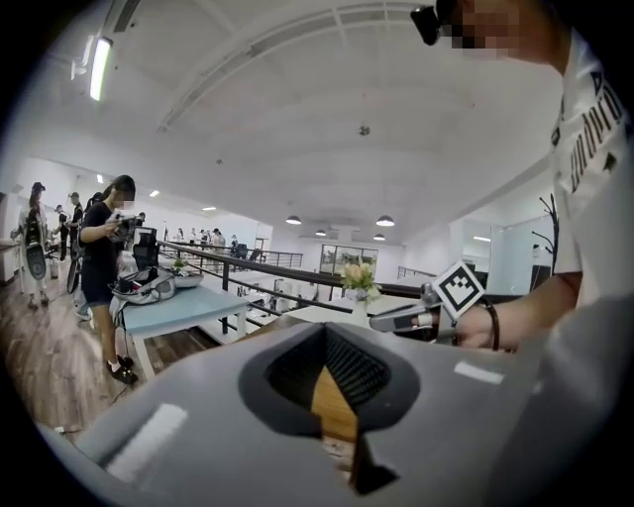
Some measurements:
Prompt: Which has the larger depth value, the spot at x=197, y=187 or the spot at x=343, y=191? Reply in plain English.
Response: The farther one is the spot at x=343, y=191.

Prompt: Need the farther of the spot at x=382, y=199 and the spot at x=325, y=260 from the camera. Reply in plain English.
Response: Looks like the spot at x=325, y=260.

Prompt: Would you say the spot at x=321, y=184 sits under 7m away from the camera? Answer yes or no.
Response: yes

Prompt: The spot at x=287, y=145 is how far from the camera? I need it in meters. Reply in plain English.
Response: About 3.02m from the camera.

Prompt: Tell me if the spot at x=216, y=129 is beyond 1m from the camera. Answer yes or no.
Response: yes

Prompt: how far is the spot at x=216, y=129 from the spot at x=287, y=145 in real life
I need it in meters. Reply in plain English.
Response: Somewhere around 1.72m.

